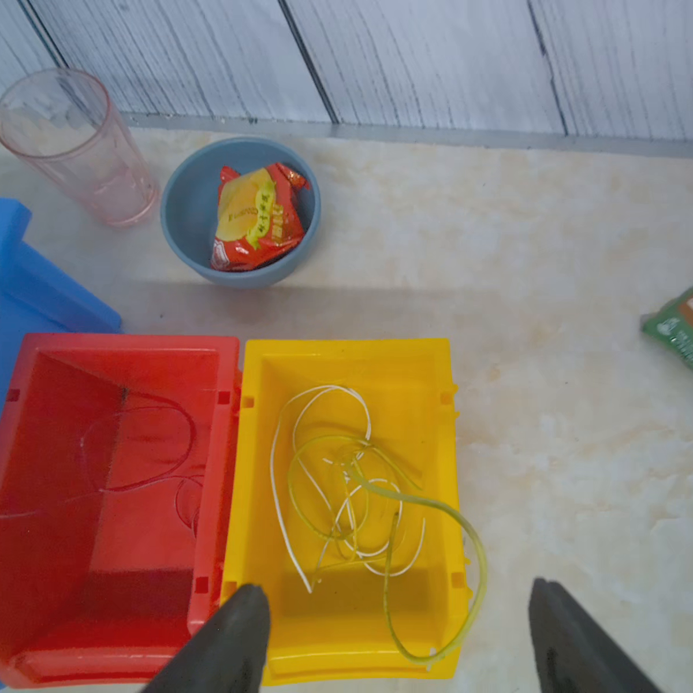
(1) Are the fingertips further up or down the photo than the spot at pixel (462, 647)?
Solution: up
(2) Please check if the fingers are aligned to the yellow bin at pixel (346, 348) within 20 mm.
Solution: no
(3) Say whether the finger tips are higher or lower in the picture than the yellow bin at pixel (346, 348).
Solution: lower
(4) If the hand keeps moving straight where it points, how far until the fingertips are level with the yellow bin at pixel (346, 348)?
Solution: 14 cm
